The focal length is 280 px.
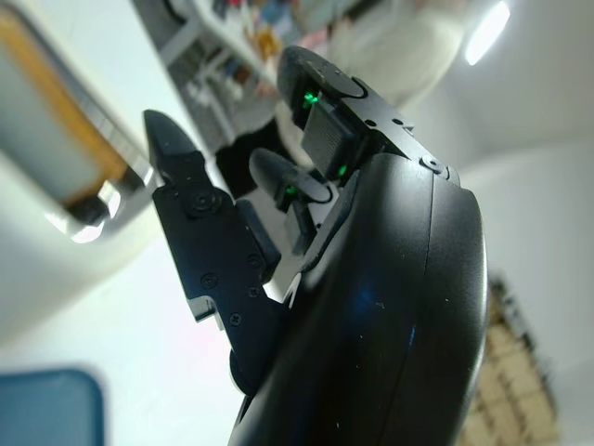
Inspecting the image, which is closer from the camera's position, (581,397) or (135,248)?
(135,248)

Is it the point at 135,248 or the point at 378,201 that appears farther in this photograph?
the point at 135,248

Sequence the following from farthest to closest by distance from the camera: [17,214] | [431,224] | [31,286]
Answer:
[31,286] → [17,214] → [431,224]

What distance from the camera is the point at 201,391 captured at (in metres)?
0.349

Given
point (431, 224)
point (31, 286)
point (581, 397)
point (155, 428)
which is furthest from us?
point (581, 397)

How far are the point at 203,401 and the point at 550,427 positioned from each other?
333.3 cm

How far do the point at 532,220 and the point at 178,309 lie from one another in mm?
3004

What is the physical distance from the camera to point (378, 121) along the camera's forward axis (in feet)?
0.310

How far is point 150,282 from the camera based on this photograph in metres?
0.349

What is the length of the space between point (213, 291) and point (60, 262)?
0.362 feet

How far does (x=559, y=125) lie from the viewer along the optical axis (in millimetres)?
2258

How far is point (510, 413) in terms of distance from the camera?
239.1 cm

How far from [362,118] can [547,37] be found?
3.034 metres

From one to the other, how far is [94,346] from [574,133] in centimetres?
326.3

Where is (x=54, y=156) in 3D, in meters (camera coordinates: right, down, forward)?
(-0.130, -0.035, 0.153)

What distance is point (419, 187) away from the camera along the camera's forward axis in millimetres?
71

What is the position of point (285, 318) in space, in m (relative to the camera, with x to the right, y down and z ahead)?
(-0.001, 0.024, 0.068)

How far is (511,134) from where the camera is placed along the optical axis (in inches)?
101.85

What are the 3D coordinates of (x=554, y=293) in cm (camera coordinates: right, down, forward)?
(221.5, 61.4, 229.0)

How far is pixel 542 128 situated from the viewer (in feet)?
7.773

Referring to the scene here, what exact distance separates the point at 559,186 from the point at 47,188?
10.632 feet

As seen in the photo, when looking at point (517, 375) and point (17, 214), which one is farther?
point (517, 375)

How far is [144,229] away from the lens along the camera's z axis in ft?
0.578
